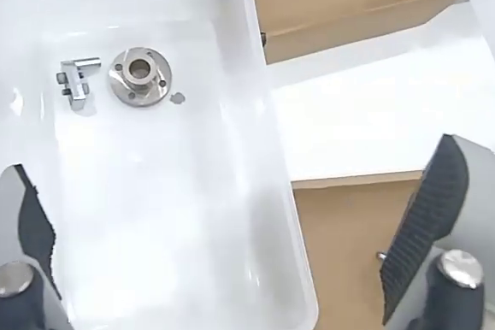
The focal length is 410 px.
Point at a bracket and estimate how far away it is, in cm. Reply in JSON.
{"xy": [73, 82], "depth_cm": 36.0}
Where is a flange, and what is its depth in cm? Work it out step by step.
Position in the image: (139, 73)
Edges: (109, 77), (171, 77)
Size in pixels = 171 - 109 = 62 px
Physical size ≈ 5.5 cm
Depth = focal length · physical size / size in pixels = 410 · 5.5 / 62 = 36.4 cm
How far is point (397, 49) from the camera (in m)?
0.432
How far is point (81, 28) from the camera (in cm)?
37.9
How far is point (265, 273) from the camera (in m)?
0.347
